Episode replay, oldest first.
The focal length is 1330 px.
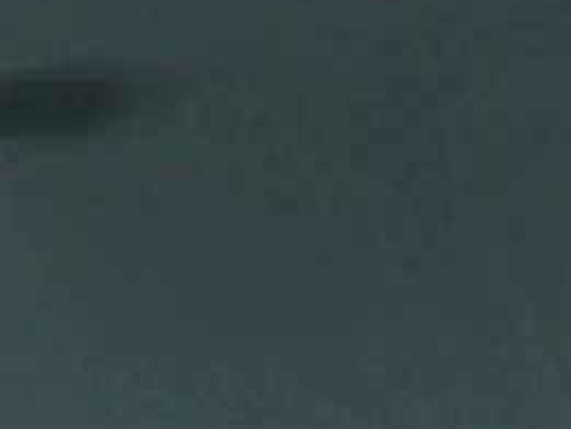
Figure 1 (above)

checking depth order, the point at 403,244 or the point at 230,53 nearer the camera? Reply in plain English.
Of the point at 403,244 and the point at 230,53, the one in front from the camera's view is the point at 403,244.

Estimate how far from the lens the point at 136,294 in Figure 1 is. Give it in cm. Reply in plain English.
By my estimate, the point at 136,294 in Figure 1 is 50.2 cm from the camera.

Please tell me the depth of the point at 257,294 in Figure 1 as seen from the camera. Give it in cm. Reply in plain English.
The distance between the lens and the point at 257,294 in Figure 1 is 49.6 cm.

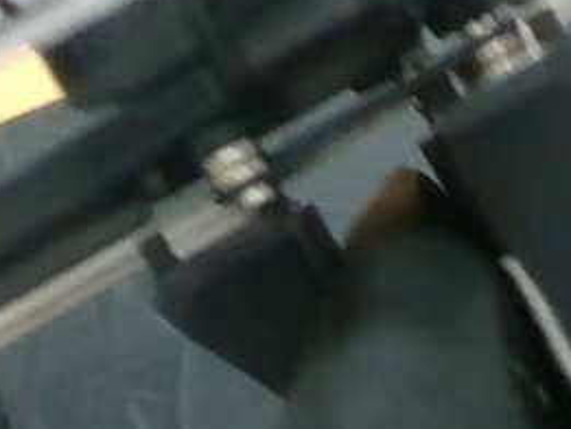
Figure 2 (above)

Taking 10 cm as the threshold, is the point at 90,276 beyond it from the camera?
yes

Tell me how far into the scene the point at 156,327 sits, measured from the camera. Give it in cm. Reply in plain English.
The depth of the point at 156,327 is 59.9 cm.

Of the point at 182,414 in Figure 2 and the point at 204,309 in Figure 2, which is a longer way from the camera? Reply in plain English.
Of the pair the point at 182,414 in Figure 2 and the point at 204,309 in Figure 2, the one farther out is the point at 182,414 in Figure 2.

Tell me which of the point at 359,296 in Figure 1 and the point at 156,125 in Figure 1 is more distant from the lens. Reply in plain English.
Comparing the point at 359,296 in Figure 1 with the point at 156,125 in Figure 1, the object at greater depth is the point at 156,125 in Figure 1.

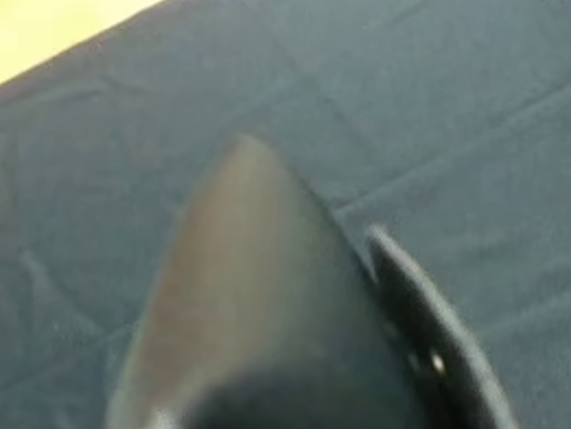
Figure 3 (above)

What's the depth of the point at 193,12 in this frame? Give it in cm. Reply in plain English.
The point at 193,12 appears at a camera distance of 73.8 cm.

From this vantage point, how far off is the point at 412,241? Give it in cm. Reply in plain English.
Along the camera's viewing axis, the point at 412,241 is 55.6 cm out.

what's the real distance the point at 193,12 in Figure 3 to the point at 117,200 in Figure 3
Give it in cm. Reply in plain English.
From the point at 193,12 in Figure 3 to the point at 117,200 in Figure 3 it is 14.3 cm.

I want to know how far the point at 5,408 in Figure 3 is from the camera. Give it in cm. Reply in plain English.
Measured from the camera, the point at 5,408 in Figure 3 is 56.8 cm away.

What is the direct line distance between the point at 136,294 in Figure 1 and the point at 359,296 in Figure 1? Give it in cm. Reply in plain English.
Measured point to point, the point at 136,294 in Figure 1 and the point at 359,296 in Figure 1 are 8.4 cm apart.

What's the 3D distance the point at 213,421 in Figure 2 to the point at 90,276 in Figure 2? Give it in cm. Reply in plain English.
The straight-line distance between the point at 213,421 in Figure 2 and the point at 90,276 in Figure 2 is 35.7 cm.

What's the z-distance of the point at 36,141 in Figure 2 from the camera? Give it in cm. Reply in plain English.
The estimated depth of the point at 36,141 in Figure 2 from the camera is 74.9 cm.

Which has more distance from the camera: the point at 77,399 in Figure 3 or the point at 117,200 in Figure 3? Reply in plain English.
Of the point at 117,200 in Figure 3 and the point at 77,399 in Figure 3, the camera is farther from the point at 117,200 in Figure 3.

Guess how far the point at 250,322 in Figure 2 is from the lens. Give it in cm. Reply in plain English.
The camera is separated from the point at 250,322 in Figure 2 by 20.4 cm.

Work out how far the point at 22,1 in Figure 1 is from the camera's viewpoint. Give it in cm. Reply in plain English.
Along the camera's viewing axis, the point at 22,1 in Figure 1 is 63.5 cm out.

